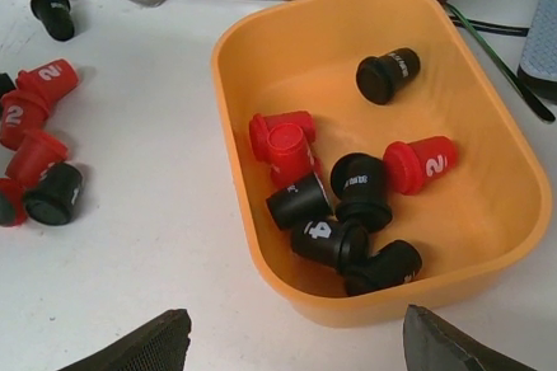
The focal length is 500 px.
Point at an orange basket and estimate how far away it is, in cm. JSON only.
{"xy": [290, 56], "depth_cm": 38.9}
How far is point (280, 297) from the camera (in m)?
0.323
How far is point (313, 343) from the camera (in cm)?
30.6
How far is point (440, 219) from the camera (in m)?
0.331
